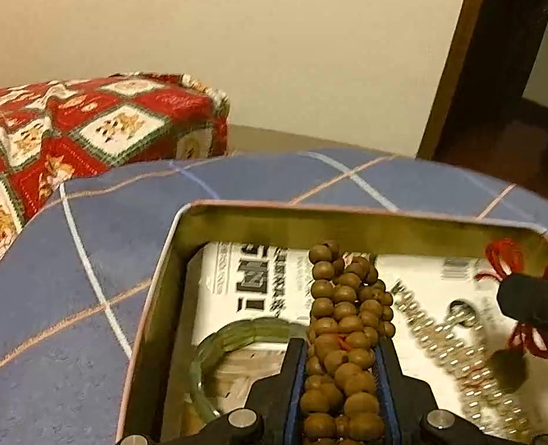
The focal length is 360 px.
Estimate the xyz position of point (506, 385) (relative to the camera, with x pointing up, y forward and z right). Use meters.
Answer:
(-0.080, 0.137, 0.112)

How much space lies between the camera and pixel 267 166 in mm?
264

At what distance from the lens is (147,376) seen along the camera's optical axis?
0.114 m

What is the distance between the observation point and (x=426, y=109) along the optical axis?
119.2 centimetres

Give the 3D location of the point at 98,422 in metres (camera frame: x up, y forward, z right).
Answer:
(-0.081, 0.125, -0.079)

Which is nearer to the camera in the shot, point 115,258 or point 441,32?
point 115,258

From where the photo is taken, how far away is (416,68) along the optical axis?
1103 mm

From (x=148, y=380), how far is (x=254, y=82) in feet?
4.254

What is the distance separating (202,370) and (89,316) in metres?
0.071

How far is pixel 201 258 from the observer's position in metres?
0.184

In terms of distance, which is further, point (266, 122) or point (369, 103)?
point (266, 122)

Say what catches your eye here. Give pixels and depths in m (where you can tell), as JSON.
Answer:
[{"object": "red knotted cord", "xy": [503, 256]}, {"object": "open metal tin", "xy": [155, 303], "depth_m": 0.128}, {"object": "pale green bangle", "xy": [216, 351]}, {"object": "silvery bead chain", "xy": [474, 362]}]

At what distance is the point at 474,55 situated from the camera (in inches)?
88.92

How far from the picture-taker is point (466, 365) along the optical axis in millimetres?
149

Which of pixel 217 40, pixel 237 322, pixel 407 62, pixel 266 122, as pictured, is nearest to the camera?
pixel 237 322

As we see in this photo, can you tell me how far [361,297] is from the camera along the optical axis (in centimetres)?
12.7

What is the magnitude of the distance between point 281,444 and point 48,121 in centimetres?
37.4

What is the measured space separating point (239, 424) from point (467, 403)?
118mm
